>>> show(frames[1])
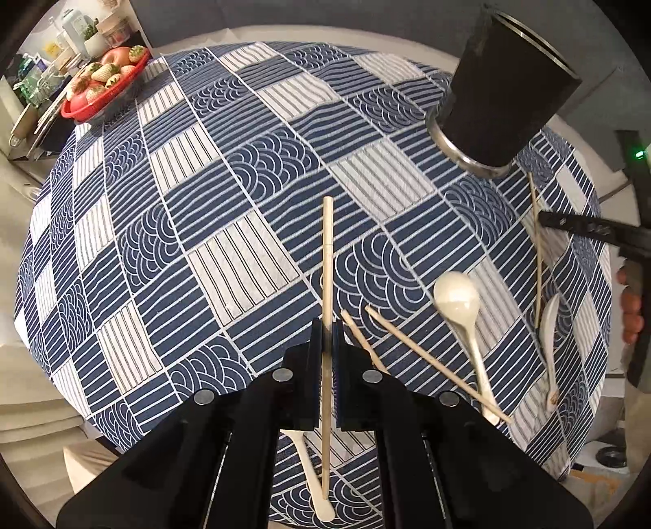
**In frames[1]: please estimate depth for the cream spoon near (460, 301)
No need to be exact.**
197 mm

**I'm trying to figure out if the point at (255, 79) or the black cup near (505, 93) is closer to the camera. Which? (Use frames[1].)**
The black cup near (505, 93)

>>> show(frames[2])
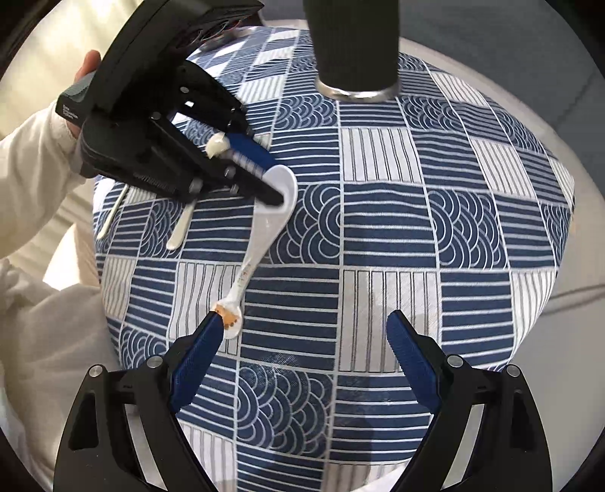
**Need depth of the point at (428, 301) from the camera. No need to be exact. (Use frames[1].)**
205 mm

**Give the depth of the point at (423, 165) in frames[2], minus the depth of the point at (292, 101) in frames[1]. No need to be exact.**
-60 mm

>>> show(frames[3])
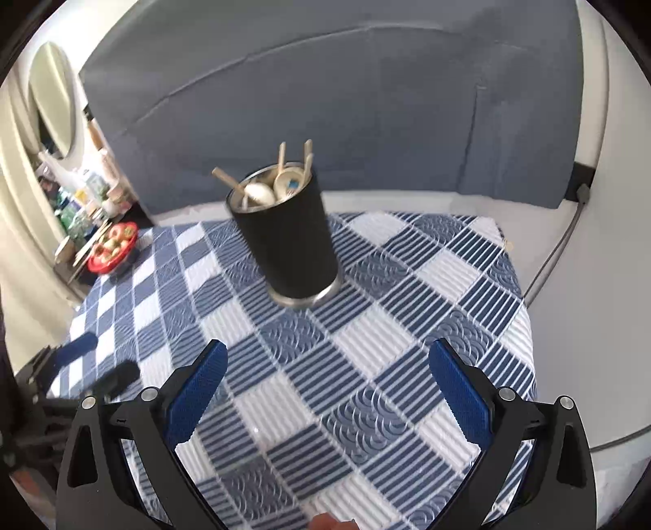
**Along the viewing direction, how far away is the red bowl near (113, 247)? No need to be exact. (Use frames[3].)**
518 mm

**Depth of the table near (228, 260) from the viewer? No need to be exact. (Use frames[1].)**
209 mm

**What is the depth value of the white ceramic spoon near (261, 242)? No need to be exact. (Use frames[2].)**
186 mm

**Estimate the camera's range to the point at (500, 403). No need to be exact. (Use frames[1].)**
182 mm

